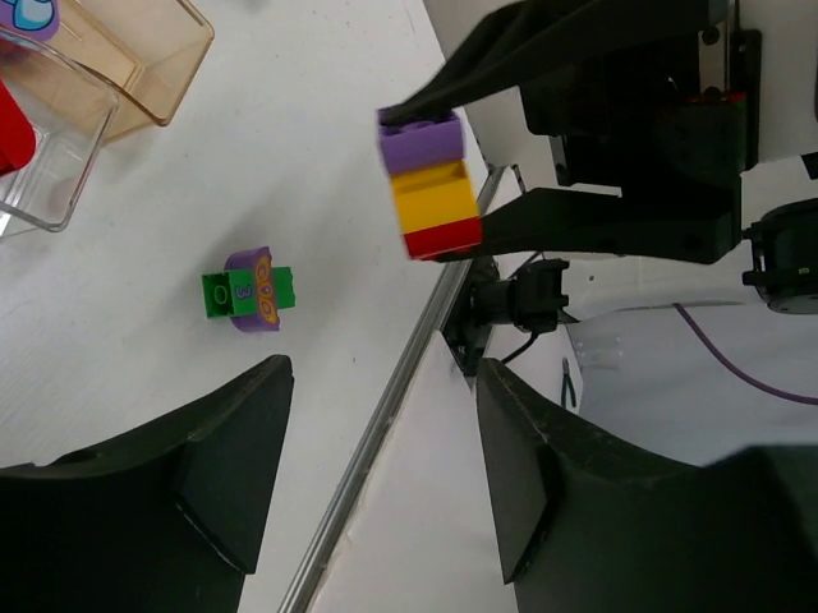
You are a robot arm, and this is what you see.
* **the yellow brick left or right of hand:** right
* **the yellow brick distance from lens:** 8 inches
